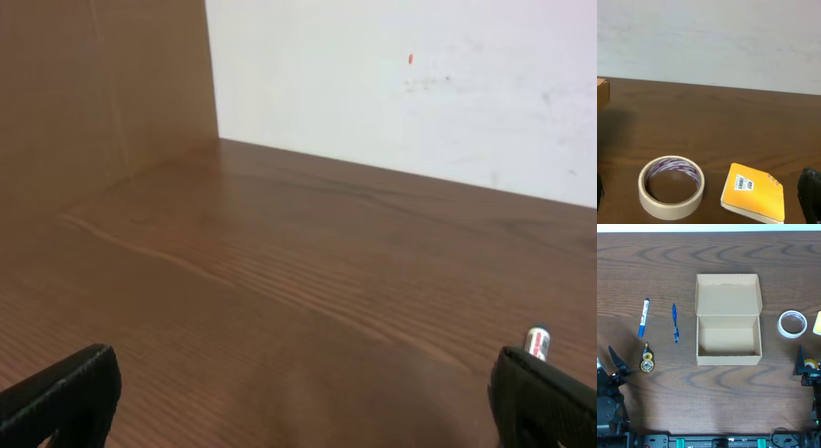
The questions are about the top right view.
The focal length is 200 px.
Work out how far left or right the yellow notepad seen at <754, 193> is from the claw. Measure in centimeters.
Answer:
Roughly 7.6 centimeters to the right.
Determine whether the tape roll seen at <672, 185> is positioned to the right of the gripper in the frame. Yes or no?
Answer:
No.
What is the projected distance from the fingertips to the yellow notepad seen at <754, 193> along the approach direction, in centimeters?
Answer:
That'd be 13.5 centimeters.
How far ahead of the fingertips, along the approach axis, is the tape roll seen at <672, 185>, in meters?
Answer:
Something like 0.151 meters.
